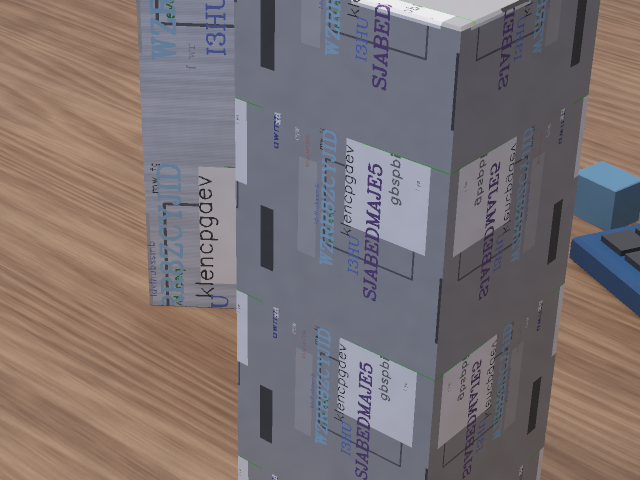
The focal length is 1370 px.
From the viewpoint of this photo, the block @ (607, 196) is 665 millimetres away.
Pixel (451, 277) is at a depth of 371 millimetres.
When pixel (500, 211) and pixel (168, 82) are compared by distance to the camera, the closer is pixel (500, 211).
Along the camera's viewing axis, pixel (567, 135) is 399 millimetres out.
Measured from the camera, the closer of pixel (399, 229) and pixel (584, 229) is pixel (399, 229).
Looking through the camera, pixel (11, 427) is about 523 millimetres away.
